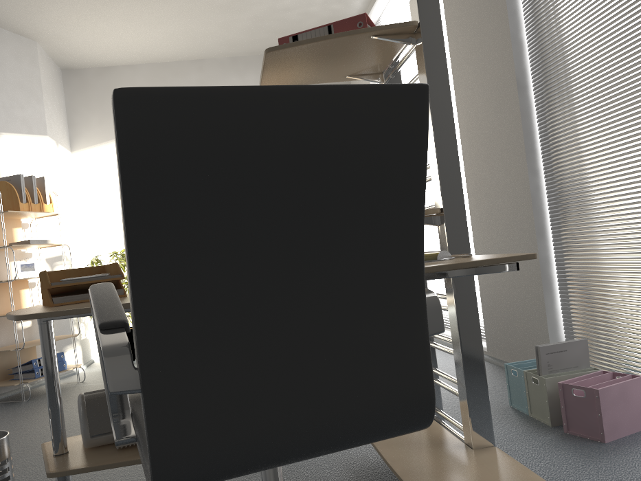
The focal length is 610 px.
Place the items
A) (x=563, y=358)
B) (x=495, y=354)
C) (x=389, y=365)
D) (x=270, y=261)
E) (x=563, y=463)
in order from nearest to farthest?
(x=270, y=261)
(x=389, y=365)
(x=563, y=463)
(x=563, y=358)
(x=495, y=354)

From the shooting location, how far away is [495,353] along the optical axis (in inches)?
147

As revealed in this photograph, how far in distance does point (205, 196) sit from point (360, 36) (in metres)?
1.25

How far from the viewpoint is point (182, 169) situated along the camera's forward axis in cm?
85

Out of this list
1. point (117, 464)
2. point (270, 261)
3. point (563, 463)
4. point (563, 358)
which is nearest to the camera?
point (270, 261)

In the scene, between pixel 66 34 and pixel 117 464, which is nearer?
pixel 117 464

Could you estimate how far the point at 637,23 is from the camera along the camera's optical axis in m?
2.29

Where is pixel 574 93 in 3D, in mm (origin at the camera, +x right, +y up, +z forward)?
(1130, 655, 2735)

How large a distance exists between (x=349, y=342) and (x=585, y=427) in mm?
1642

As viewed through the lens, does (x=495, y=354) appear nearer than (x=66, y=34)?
Yes

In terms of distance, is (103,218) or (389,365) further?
(103,218)

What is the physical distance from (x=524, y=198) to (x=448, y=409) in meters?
1.14

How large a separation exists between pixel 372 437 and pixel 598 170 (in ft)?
6.69

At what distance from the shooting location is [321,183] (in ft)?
3.07

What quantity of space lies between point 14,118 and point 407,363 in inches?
198

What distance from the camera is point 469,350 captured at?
189 cm

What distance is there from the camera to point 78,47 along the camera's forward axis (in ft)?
18.7

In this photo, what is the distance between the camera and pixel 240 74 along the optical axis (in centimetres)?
650

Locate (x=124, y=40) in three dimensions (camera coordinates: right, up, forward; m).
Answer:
(-1.83, 1.86, 5.69)

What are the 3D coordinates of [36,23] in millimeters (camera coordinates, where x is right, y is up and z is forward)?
(-2371, 1811, 5075)

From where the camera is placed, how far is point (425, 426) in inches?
42.2

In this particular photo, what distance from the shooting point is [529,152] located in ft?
10.1

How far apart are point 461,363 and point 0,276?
4.10 meters
